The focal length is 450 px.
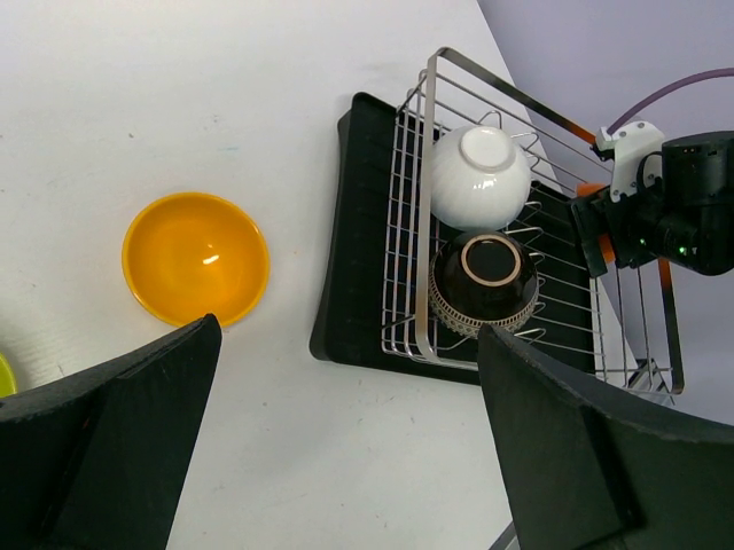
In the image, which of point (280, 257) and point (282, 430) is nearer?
point (282, 430)

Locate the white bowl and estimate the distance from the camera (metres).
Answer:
(481,173), 0.427 metres

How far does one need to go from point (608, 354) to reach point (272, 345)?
514mm

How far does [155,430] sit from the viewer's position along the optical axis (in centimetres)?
10.5

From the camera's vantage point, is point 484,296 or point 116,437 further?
point 484,296

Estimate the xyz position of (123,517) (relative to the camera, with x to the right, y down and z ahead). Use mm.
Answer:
(-50, 50, 92)

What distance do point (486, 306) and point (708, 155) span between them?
0.217m

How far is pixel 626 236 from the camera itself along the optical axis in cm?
48.2

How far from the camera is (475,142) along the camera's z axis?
43.4 centimetres

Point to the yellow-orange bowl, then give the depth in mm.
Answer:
(195, 257), 384 mm

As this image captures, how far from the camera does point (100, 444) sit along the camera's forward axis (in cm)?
8.4

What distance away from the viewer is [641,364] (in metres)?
0.770

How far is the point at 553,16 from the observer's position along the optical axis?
0.702 m

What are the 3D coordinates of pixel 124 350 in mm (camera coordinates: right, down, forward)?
(-194, 58, 360)

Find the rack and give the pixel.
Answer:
(406,229)

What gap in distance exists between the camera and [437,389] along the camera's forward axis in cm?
52.0

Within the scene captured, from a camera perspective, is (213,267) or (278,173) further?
(278,173)

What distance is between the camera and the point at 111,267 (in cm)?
36.7

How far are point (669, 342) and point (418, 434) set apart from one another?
0.341 m

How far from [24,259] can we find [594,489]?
40.0 centimetres
